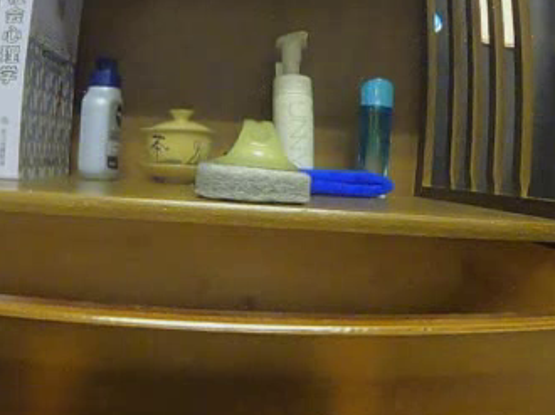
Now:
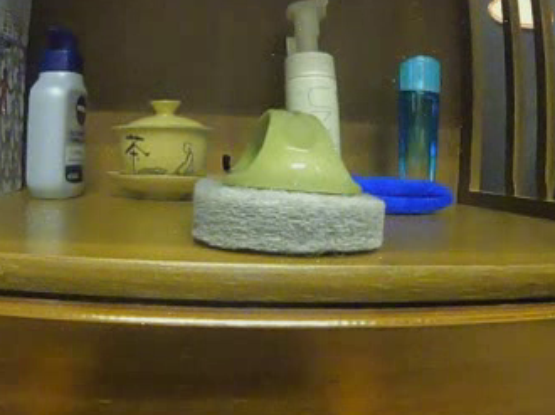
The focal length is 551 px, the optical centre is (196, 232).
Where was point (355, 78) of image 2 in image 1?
[330, 94]
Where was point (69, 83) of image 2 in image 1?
[111, 95]
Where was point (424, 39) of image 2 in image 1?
[391, 60]
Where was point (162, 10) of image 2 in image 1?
[181, 38]
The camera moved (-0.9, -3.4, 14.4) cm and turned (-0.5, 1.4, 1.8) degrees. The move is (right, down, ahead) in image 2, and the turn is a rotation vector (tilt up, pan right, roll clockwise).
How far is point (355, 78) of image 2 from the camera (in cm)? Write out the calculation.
Match in image 1: (330, 94)
Lens distortion: too large to triangulate
Estimated depth: about 50.0 cm
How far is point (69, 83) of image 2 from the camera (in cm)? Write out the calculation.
Match in image 1: (111, 95)
Lens distortion: too large to triangulate
Estimated depth: about 37.0 cm
